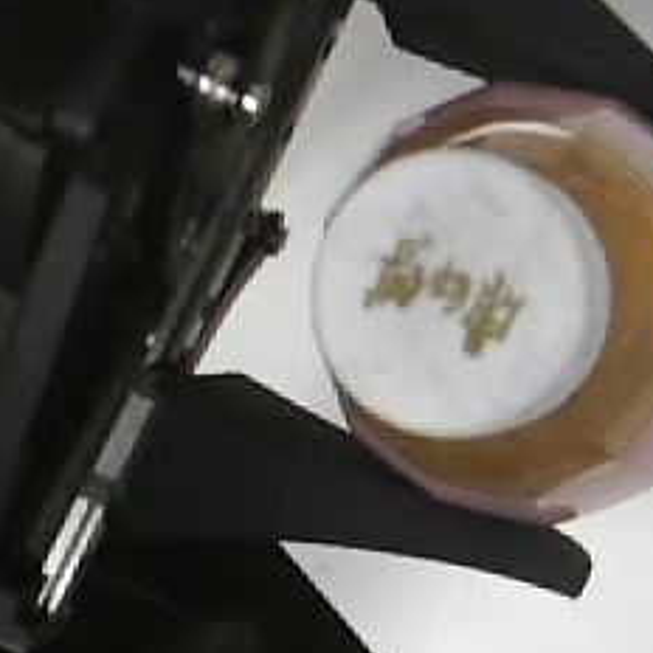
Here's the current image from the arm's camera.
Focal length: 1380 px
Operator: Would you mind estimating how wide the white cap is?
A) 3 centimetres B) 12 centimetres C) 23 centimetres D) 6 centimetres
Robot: A
